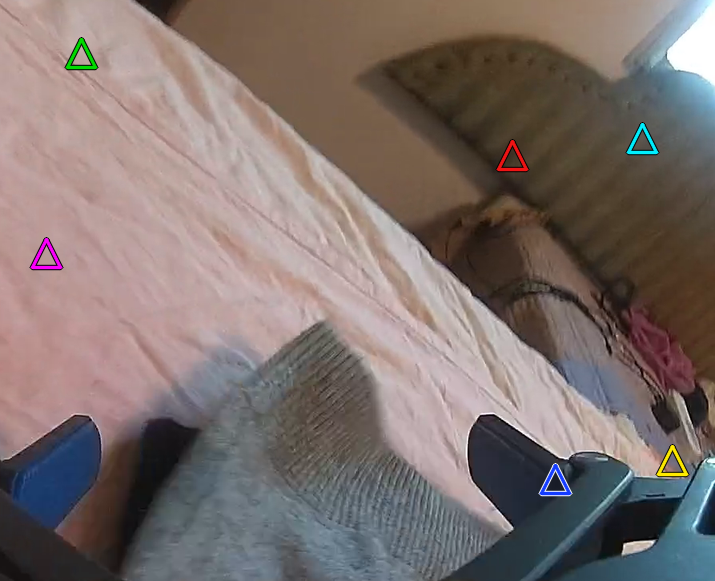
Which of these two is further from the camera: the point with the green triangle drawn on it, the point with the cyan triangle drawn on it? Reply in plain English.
I'd go with the point with the cyan triangle drawn on it.
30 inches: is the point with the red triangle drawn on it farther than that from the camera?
Yep
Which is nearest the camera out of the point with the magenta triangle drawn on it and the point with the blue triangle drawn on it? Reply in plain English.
The point with the blue triangle drawn on it is closer.
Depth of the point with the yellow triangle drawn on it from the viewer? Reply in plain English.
Roughly 37.9 inches from the viewpoint.
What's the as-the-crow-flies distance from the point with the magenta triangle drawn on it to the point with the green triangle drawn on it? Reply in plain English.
approx 7.4 inches
